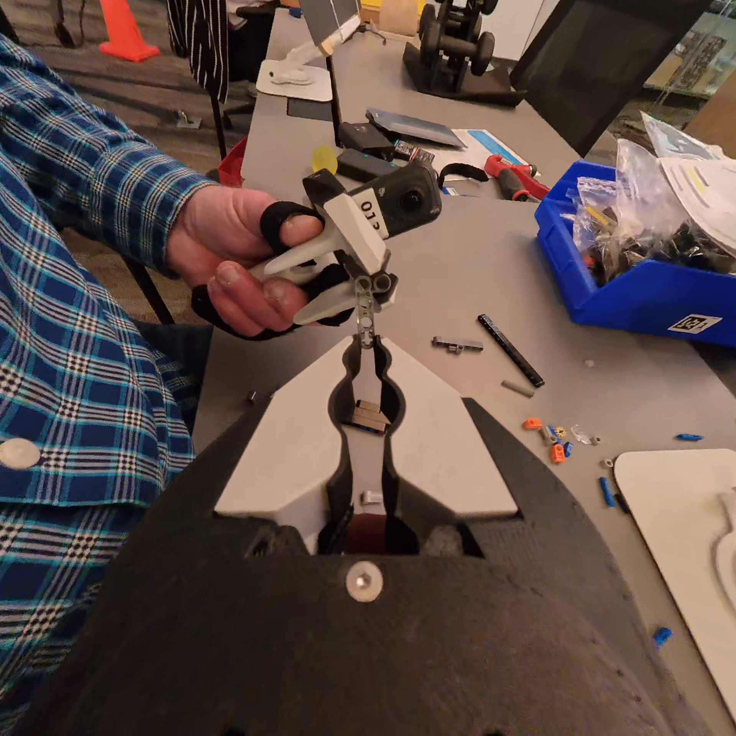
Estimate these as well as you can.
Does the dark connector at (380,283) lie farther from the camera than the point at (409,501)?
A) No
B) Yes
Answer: B
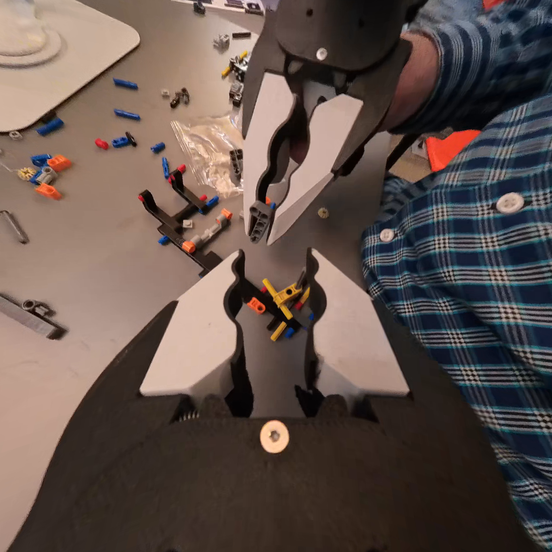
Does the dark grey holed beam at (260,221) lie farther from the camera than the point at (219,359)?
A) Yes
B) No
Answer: A
